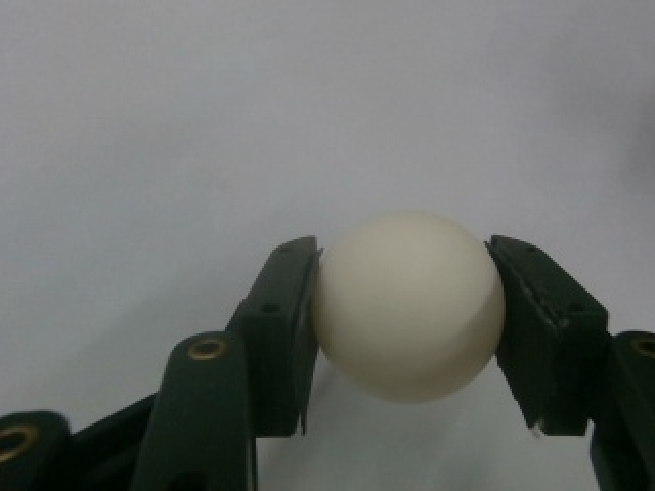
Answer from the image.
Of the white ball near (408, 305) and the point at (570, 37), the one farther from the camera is the point at (570, 37).
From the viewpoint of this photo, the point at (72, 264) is 5.6 inches away.
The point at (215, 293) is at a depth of 5.7 inches.
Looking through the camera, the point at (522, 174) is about 7.6 inches away.
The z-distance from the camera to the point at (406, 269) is 2.8 inches.
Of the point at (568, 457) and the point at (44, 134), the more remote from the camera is the point at (44, 134).
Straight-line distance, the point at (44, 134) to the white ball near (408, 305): 6.1 inches.
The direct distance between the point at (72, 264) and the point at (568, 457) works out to 6.5 inches.
